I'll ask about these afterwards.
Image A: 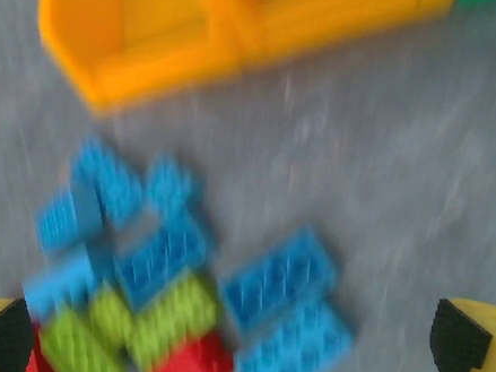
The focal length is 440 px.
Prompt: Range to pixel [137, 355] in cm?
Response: 28 cm

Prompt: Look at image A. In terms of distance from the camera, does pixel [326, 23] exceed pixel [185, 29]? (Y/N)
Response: N

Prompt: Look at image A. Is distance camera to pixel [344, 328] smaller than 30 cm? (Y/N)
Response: Y

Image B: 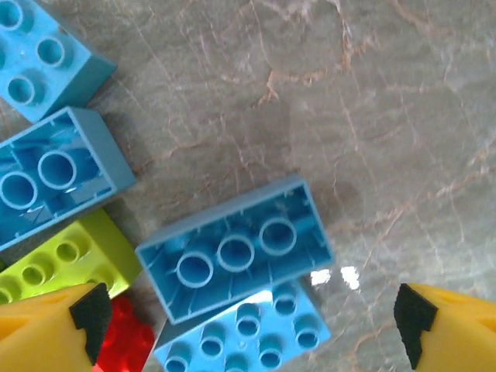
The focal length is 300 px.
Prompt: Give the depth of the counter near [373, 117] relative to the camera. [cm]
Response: 12 cm

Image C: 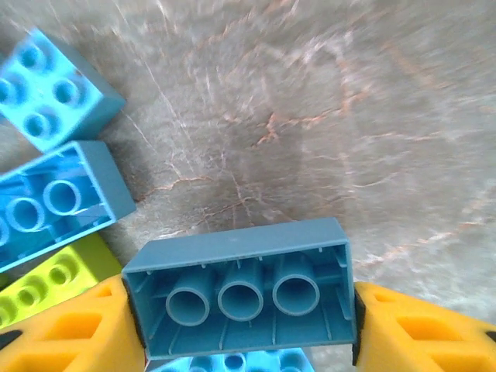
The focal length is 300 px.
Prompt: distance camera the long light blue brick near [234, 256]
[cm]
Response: 8 cm

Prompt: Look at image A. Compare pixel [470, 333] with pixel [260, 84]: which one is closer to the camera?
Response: pixel [470, 333]

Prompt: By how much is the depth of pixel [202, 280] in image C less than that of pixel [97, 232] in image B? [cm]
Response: 3 cm

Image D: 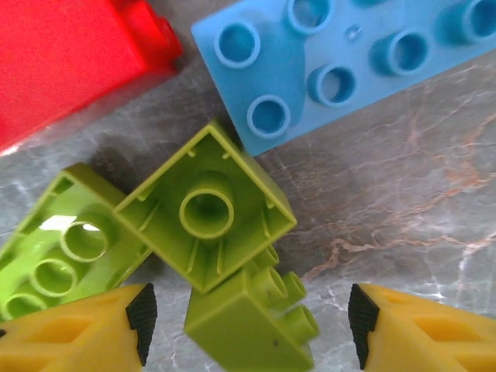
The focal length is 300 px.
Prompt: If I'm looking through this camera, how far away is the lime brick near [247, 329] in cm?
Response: 7 cm

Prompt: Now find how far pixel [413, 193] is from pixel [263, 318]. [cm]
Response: 6 cm

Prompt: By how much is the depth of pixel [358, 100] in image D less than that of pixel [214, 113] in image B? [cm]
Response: 5 cm

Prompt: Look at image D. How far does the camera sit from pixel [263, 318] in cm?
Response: 7 cm

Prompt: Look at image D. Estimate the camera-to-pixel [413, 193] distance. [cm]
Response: 10 cm

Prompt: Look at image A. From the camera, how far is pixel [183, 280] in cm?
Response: 28 cm

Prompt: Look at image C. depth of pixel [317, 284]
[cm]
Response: 9 cm

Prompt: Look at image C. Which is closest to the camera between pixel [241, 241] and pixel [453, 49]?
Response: pixel [241, 241]

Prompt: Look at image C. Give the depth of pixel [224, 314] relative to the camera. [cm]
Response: 9 cm

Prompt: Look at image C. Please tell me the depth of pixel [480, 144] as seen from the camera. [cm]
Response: 12 cm

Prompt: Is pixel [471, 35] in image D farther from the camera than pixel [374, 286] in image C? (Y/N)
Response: N

